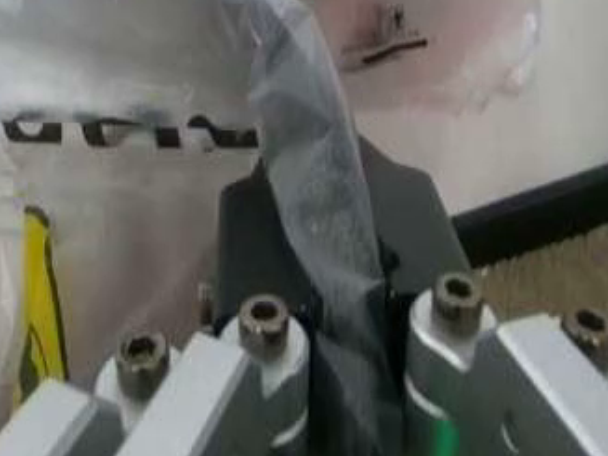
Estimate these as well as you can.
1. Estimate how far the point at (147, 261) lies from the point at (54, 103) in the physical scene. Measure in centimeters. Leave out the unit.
3.6
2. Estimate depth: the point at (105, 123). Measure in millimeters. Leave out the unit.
139
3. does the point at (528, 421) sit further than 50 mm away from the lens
Yes
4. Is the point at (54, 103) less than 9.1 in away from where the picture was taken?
Yes
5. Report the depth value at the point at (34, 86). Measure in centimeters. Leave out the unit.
13.7
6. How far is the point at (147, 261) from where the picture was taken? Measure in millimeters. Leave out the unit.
148
